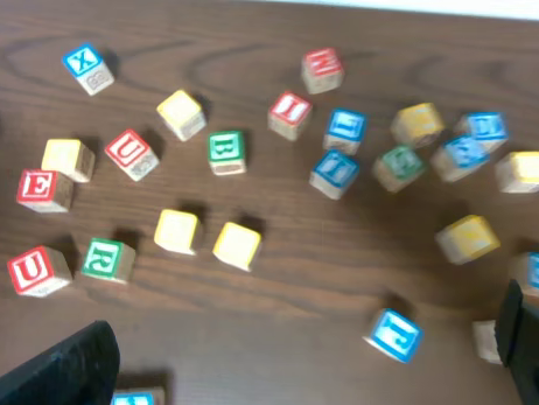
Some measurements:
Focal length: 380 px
The along-axis distance from the fingertips to the yellow cube at pixel x=237, y=245 works out to 20.3 cm.
The green-printed cube at pixel x=226, y=155 lies to the gripper's left.
In the pointing direction, the distance still to close between the jaws and the green-printed cube at pixel x=226, y=155 is 26.0 cm.
To be in line with the yellow cube at pixel x=237, y=245, the fingertips should slide 5.3 cm left.
